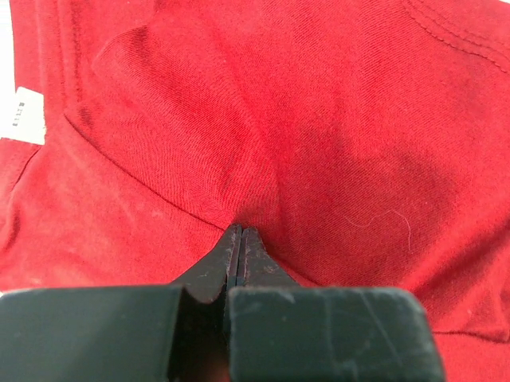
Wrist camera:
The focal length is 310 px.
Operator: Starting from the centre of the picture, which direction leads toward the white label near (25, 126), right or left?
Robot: left
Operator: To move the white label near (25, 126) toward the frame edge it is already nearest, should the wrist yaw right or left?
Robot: right
